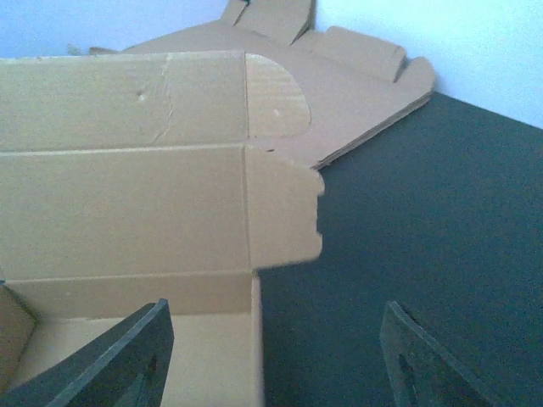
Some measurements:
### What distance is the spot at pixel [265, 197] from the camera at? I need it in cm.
around 18.8 cm

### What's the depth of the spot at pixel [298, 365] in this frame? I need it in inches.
around 9.2 in

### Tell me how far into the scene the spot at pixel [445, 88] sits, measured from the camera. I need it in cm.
around 53.6 cm

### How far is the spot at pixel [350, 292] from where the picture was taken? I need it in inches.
around 10.8 in

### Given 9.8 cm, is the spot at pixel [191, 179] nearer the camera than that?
no

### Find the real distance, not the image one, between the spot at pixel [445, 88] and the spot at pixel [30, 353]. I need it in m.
around 0.625 m

